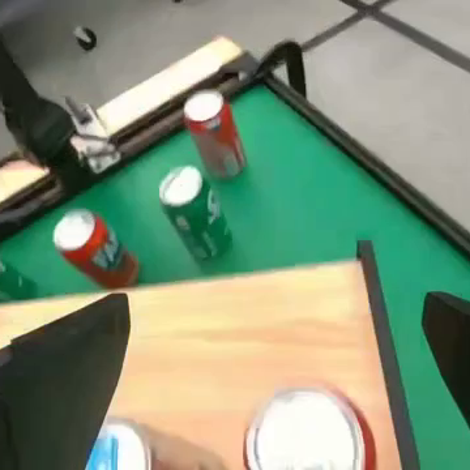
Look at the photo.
sideways offset of the red can from fingertips (m)	right by 0.02
Gripper-view vertical move to the red can	down
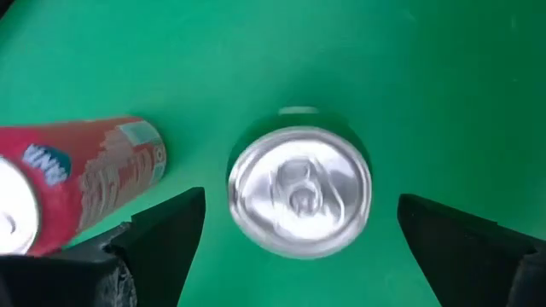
sideways offset of the red can at x=78, y=182 from fingertips (m)	left by 0.10
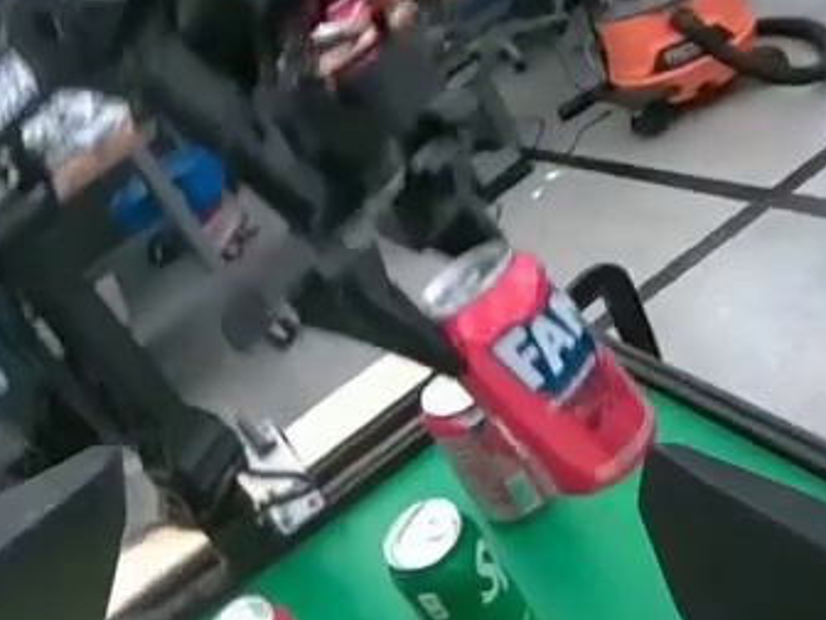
sideways offset of the lifted can at x=542, y=377 from fingertips (m)	right by 0.10
